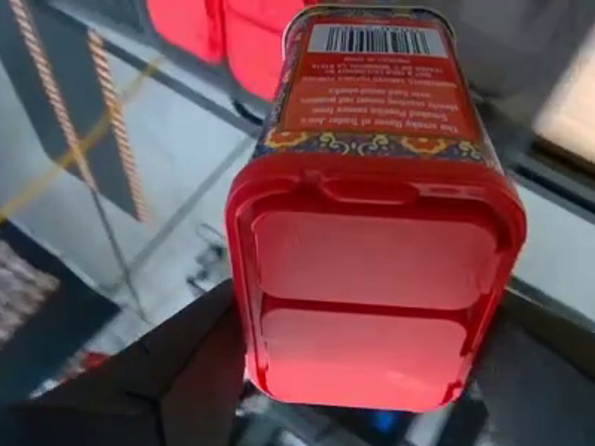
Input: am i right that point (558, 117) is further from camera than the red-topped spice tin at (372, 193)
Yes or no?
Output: Yes.
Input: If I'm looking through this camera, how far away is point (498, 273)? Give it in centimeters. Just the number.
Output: 7.3
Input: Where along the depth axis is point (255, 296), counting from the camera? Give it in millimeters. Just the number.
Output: 81
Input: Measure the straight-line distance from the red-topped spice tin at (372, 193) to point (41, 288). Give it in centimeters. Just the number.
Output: 471.0
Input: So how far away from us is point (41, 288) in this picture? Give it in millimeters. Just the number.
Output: 4202
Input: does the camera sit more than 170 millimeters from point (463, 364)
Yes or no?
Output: No.
